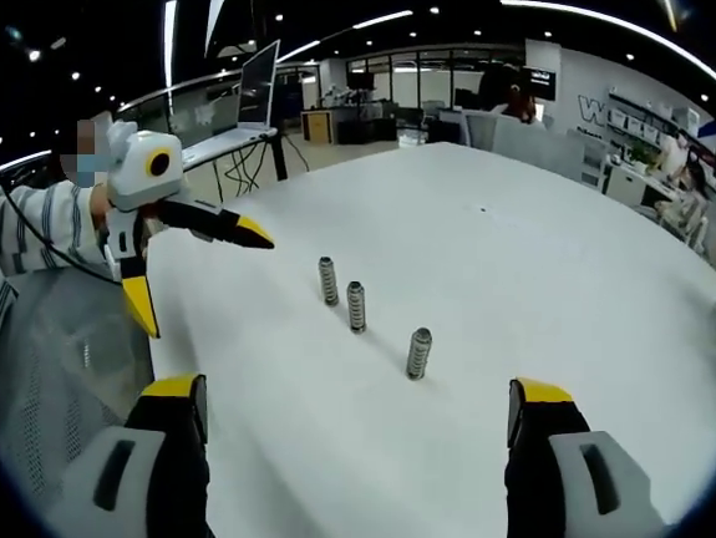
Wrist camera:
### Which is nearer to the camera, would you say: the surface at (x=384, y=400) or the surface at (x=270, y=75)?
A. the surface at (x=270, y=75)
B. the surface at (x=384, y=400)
B.

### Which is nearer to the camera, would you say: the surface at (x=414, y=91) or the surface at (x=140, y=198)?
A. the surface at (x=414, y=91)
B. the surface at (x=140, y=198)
B.

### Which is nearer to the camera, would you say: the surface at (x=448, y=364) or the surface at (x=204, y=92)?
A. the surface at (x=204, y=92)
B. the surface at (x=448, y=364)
B.

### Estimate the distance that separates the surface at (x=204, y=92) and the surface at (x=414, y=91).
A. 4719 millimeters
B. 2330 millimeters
A.

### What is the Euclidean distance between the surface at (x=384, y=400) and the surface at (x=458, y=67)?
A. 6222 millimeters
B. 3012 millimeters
A.

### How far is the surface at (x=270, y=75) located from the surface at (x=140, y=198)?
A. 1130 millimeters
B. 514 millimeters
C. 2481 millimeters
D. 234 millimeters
B.

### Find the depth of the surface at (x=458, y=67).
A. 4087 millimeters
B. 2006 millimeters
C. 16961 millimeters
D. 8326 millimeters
A.

